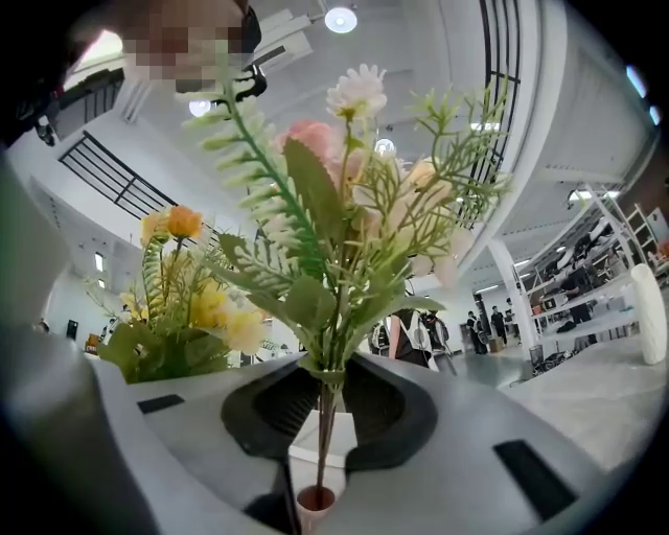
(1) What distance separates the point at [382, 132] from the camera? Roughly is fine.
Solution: 3.1 m
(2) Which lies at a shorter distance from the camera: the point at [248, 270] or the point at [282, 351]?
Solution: the point at [248, 270]
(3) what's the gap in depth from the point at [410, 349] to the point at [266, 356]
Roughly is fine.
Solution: 1.6 m
